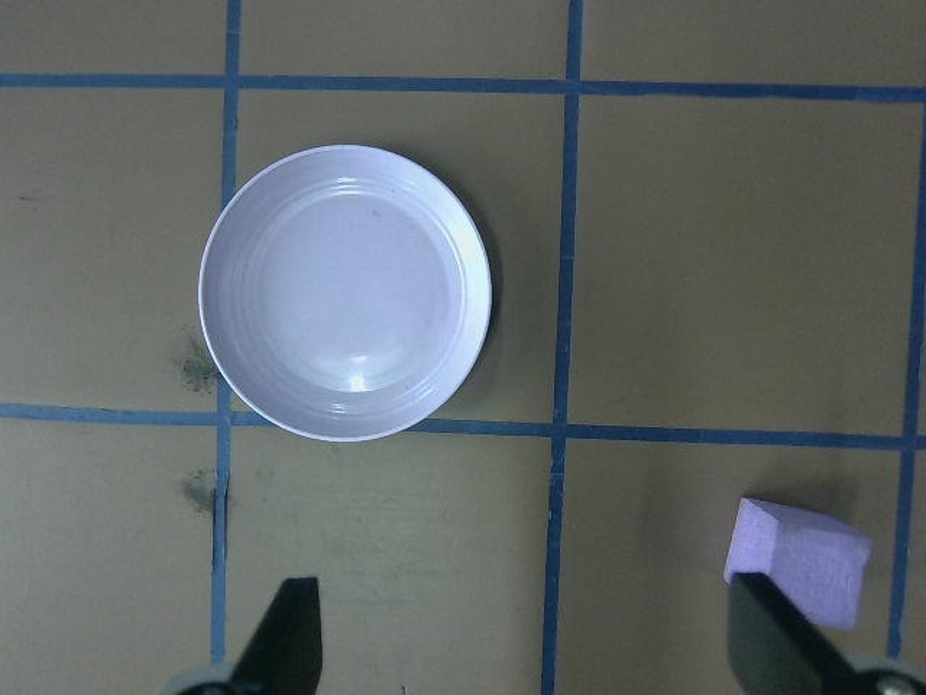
Check whether the width of the plate is under 9 centimeters. Answer: No
I want to know how far the plate is from the camera. (in cm) Answer: 46.5
How far from the camera would you say the block is in cm? Answer: 40.2
